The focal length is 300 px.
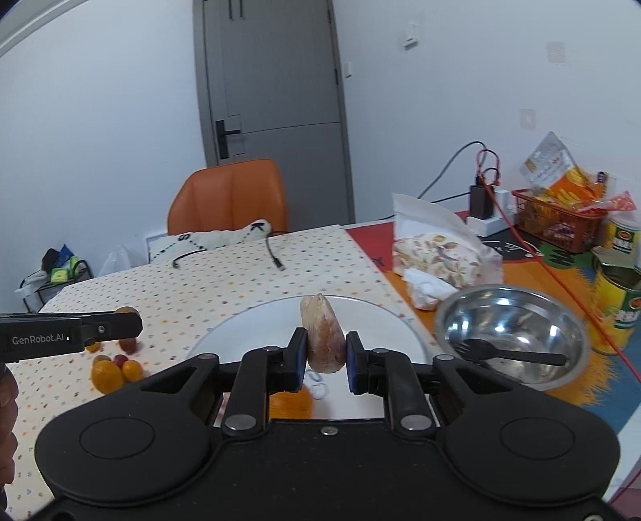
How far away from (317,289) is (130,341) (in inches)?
10.23

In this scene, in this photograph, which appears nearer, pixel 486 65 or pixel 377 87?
pixel 486 65

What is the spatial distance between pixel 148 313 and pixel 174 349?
0.412ft

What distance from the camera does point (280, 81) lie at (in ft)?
5.011

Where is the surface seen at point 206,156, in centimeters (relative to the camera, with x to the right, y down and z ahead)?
(-72.4, -63.5, 157.1)

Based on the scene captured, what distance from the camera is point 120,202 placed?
149.5cm

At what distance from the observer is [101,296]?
17.94 inches

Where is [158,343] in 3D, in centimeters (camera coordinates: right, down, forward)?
(-21.4, 9.9, 32.1)

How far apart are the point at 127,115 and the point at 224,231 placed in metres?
1.220

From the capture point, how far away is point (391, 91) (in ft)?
3.749

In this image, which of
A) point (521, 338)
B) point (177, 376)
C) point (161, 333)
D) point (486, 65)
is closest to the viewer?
point (177, 376)

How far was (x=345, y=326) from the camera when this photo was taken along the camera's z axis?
0.295m

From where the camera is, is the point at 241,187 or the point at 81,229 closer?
the point at 241,187

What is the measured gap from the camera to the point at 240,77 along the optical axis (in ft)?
4.756

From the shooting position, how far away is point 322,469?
0.145 feet

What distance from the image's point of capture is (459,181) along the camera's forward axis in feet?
2.939

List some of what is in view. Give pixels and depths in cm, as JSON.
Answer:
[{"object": "snack bag", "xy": [437, 249], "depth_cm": 36.0}, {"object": "steel bowl", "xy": [509, 321], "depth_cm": 25.2}, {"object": "peeled pomelo segment", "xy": [323, 337], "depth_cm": 12.1}, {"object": "red basket", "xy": [561, 221], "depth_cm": 43.3}, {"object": "black fork", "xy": [505, 351], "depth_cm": 23.3}]

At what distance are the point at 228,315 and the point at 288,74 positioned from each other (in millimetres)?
1671
